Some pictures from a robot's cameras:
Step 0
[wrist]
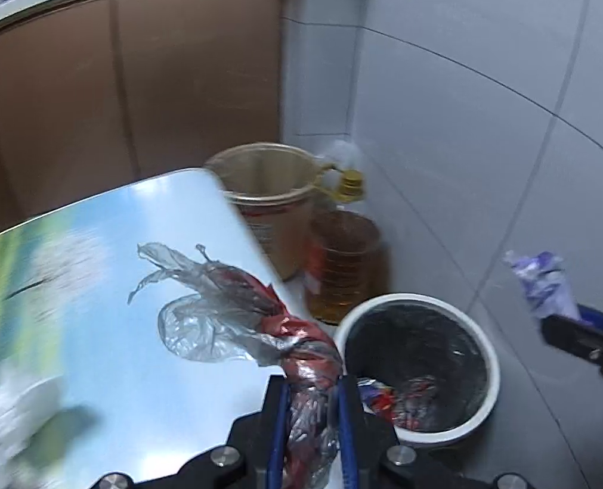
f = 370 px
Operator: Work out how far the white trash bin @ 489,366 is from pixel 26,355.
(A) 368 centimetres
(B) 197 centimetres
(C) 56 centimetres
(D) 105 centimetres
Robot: C
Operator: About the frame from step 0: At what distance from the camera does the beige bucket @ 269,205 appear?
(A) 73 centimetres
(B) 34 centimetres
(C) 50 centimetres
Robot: A
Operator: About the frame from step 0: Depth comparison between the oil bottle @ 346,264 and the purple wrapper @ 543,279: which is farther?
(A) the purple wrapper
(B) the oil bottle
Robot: B
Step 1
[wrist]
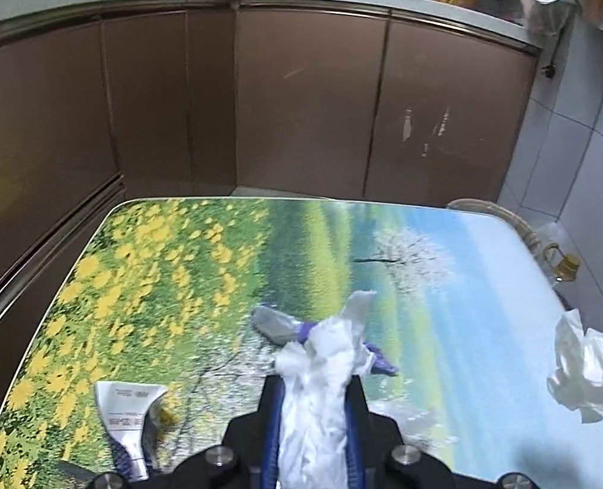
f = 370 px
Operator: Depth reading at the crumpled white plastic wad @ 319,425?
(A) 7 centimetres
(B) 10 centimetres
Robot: B
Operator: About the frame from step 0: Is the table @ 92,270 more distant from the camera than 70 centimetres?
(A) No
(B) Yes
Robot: A
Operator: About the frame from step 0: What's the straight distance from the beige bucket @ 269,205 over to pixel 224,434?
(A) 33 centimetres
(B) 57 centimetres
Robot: B
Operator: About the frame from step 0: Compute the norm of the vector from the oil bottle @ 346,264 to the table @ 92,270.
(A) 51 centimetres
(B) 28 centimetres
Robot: A
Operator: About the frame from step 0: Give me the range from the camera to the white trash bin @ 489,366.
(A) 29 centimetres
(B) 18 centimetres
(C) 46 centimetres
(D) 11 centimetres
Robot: C
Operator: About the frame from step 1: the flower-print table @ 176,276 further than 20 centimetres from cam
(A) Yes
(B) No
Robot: A
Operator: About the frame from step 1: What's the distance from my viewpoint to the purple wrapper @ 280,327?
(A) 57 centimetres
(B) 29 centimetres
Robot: B
